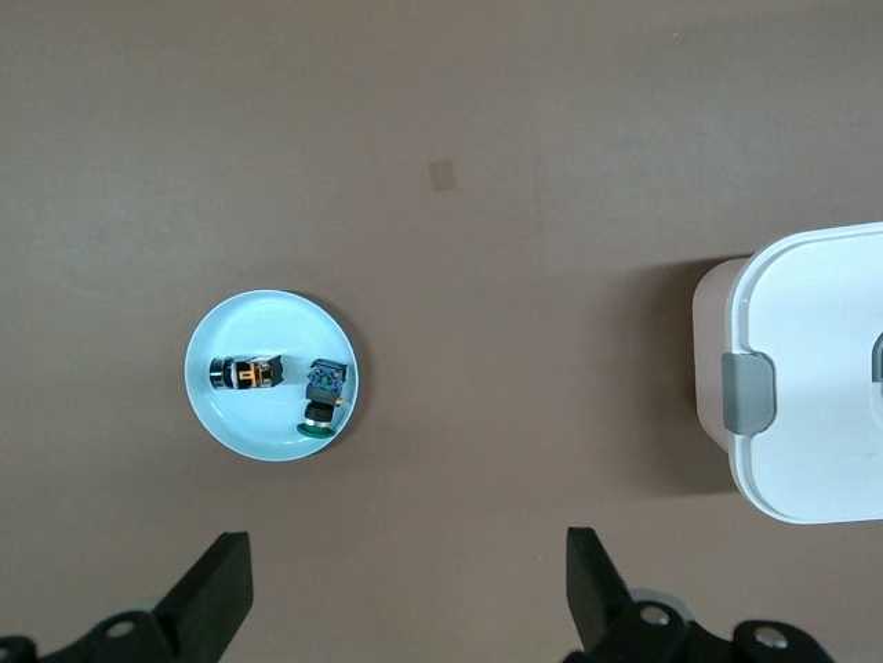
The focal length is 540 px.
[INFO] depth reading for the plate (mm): 583
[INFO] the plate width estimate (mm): 184
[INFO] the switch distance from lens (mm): 542
